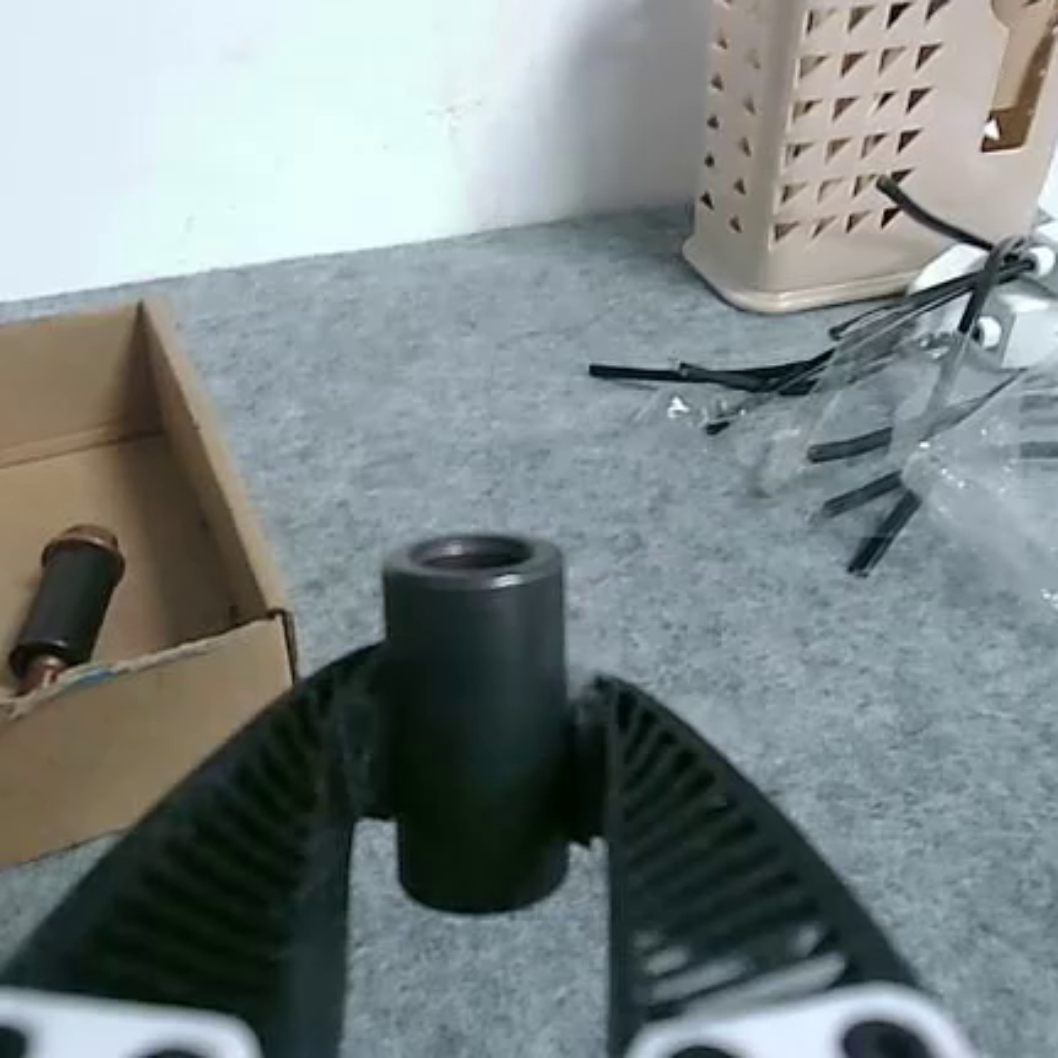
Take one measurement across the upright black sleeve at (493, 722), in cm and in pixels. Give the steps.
True span ≈ 2.1 cm
Endpoints: (381, 722), (573, 722)
Span in pixels = 573 - 381 = 192 px
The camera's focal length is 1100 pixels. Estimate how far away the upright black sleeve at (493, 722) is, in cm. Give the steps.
Distance from the camera = focal length * true span / span in pixels = 1100 * 2.1 / 192 = 12.0 cm
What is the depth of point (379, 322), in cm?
45.9
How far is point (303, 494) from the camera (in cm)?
35.4
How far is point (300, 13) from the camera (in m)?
0.465
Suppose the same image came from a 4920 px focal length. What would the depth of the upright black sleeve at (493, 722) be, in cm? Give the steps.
Distance from the camera = focal length * true span / span in pixels = 4920 * 2.1 / 192 = 53.8 cm
